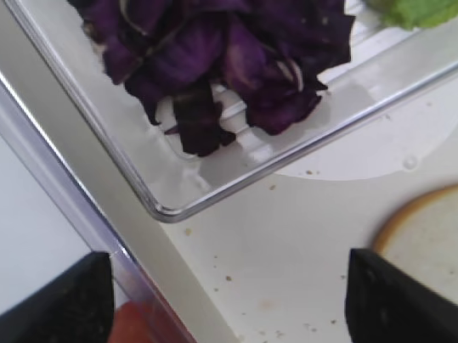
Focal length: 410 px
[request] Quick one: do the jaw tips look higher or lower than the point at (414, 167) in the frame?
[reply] lower
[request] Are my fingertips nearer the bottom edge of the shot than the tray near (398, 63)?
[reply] yes
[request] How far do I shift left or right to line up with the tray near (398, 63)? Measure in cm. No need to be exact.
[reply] right 7 cm
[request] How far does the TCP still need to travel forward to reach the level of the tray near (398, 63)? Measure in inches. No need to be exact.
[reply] 3 in
